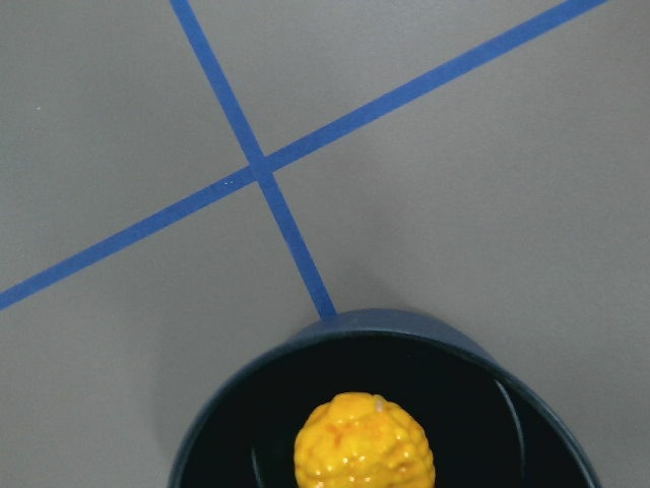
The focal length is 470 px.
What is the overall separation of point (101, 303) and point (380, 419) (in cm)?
18.0

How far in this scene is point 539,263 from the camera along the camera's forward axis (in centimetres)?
23.4

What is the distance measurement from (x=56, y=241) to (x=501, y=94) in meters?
0.265

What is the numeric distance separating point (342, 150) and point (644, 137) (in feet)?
0.483

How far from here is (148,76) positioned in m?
0.271

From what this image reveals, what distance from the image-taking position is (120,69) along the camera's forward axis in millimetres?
274

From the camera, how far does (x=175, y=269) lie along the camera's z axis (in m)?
0.268

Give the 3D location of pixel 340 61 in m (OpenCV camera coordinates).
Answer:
(0.008, -0.097, 0.252)

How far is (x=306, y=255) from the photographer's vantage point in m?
0.255

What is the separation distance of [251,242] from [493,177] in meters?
0.132

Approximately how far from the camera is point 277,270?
25.7 cm

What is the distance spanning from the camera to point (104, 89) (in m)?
0.276

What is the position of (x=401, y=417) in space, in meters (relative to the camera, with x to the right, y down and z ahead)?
(0.031, 0.072, 0.192)

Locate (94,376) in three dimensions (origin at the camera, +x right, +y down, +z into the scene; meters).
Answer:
(-0.136, 0.079, 0.276)

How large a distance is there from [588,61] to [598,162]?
0.164ft

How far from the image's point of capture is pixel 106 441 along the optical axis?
0.901 feet

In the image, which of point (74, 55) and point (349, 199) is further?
point (74, 55)

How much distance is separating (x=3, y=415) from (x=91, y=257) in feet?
0.379

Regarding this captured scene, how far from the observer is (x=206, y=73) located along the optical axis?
10.42 inches

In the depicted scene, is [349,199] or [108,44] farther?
[108,44]

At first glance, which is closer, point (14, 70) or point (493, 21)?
point (493, 21)
